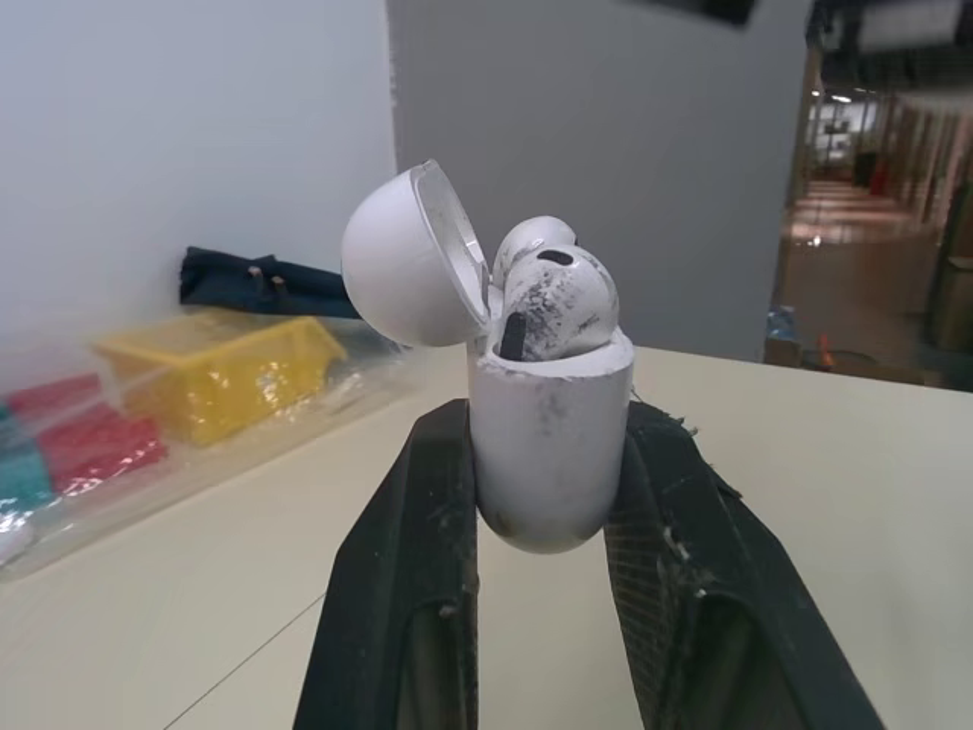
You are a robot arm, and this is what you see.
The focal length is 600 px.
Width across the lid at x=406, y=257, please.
1.8 centimetres

